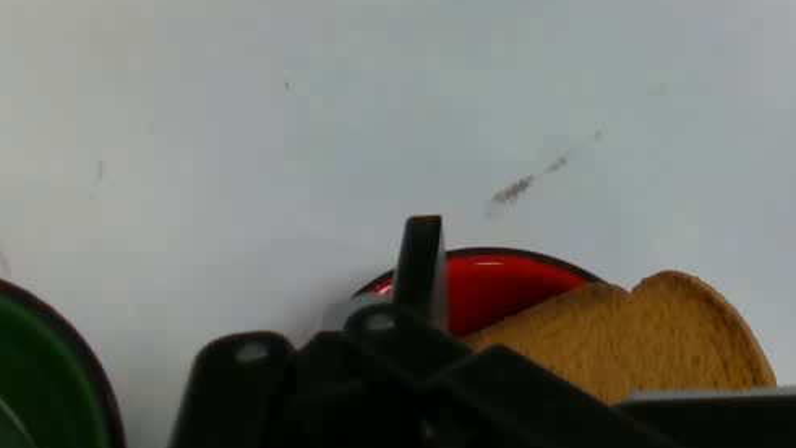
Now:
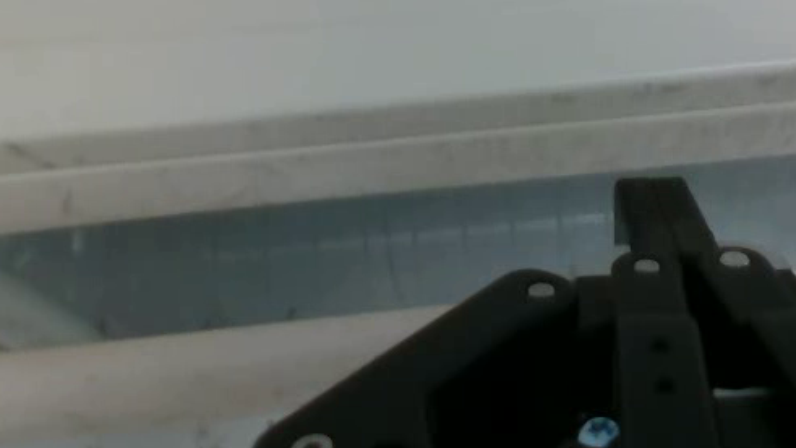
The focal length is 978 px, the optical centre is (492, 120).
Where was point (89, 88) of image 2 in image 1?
out of view
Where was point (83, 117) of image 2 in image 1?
out of view
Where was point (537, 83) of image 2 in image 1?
out of view
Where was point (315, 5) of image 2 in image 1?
out of view
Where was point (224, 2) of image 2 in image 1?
out of view
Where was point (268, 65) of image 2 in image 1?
out of view
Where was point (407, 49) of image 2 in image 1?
out of view
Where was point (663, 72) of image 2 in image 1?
out of view
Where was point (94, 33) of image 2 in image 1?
out of view
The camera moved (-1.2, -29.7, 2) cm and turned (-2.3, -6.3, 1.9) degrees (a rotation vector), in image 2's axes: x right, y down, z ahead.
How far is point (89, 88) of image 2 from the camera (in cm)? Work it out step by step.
Match in image 1: out of view, so can't triangulate
Depth ≈ 21.1 cm
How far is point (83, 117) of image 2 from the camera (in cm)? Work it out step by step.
Match in image 1: out of view, so can't triangulate
Depth ≈ 20.8 cm
